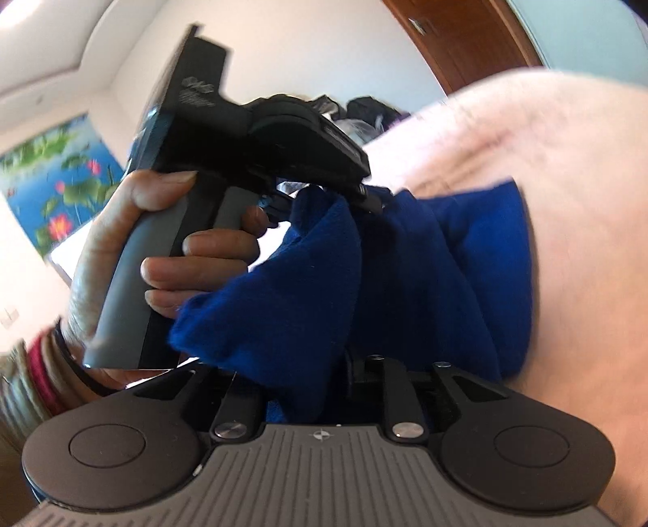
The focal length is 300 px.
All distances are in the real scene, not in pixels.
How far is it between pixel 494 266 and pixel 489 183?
127 mm

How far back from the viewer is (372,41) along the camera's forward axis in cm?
179.0

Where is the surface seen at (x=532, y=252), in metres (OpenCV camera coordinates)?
(0.132, -0.012, 0.156)

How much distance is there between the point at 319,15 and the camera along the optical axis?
67.72 inches

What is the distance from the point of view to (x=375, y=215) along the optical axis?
0.216m

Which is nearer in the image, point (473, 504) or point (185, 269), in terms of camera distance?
point (473, 504)

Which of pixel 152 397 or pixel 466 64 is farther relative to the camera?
pixel 466 64

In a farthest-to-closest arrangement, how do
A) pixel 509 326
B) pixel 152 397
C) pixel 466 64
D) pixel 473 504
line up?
pixel 466 64 → pixel 509 326 → pixel 152 397 → pixel 473 504

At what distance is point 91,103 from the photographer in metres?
2.157

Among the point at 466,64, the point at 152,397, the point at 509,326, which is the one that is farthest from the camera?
the point at 466,64

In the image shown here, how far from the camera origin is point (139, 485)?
0.035m

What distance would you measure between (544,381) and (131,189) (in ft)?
0.744

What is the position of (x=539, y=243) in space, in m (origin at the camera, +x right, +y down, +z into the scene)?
(0.139, -0.018, 0.156)

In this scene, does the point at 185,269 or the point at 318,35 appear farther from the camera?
the point at 318,35

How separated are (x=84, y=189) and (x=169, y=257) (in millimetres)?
2888

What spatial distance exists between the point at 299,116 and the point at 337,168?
1.73 inches

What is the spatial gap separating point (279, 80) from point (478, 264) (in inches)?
100.06

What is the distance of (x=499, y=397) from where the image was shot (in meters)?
0.066

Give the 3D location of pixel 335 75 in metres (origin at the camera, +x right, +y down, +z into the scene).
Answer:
(0.113, -1.532, 2.016)

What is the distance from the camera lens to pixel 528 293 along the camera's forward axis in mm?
133

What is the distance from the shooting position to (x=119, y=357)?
12.9cm

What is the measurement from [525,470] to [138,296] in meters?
0.170

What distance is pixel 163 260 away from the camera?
14.2 centimetres
